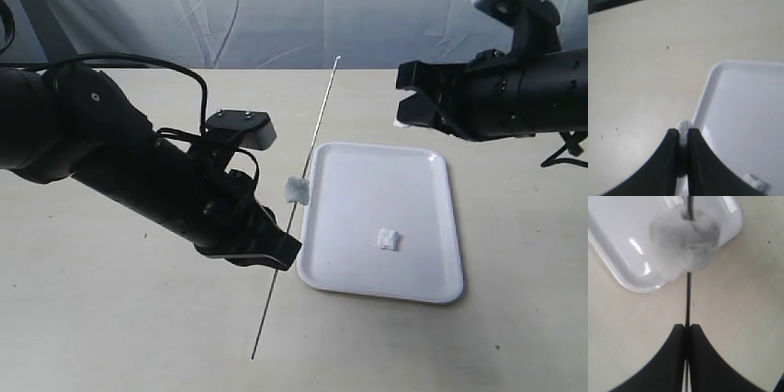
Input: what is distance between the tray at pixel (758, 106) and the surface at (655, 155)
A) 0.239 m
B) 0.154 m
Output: A
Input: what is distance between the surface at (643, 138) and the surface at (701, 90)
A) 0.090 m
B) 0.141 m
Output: B
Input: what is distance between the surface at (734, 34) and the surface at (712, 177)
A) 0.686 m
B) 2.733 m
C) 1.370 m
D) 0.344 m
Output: D
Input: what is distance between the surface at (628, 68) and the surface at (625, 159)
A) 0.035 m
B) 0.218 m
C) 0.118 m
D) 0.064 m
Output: B
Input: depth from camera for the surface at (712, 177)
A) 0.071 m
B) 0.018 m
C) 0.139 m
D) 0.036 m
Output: A
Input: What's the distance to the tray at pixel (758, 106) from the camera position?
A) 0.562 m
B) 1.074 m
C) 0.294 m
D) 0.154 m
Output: C
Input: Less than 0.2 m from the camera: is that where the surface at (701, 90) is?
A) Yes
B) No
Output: B
